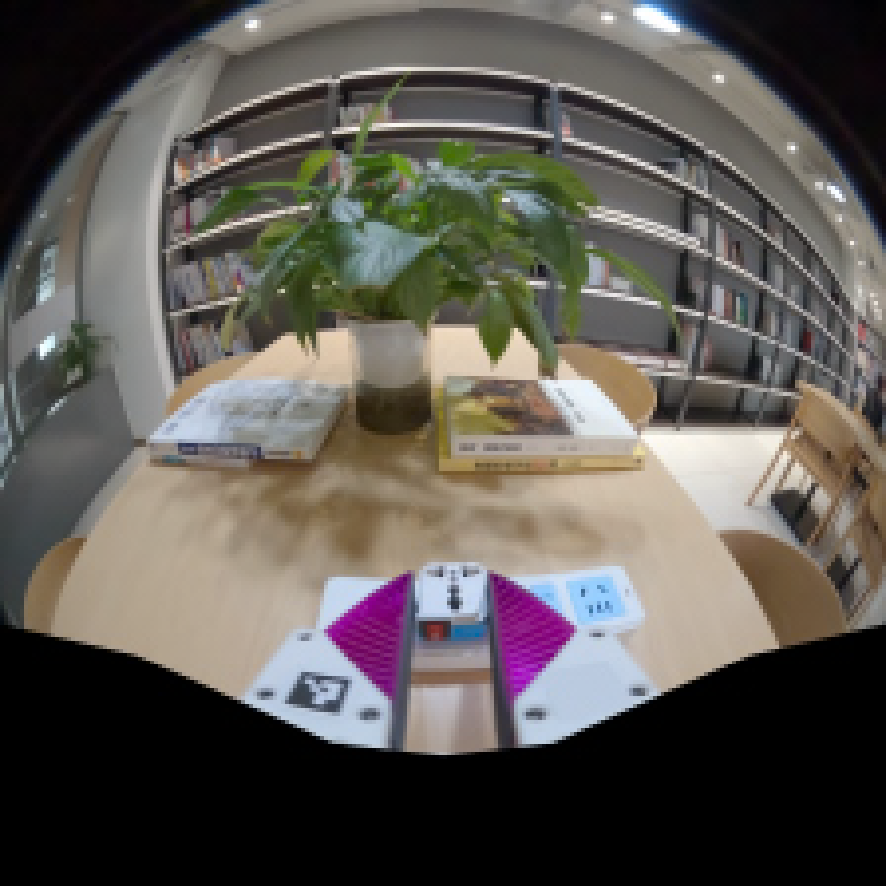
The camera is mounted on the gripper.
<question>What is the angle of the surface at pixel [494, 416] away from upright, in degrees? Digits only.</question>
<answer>88</answer>
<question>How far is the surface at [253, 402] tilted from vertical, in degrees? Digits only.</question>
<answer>89</answer>
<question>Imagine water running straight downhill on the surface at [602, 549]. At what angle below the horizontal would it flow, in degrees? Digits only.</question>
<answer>0</answer>
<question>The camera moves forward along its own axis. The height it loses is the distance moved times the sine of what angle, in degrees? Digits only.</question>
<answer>32</answer>
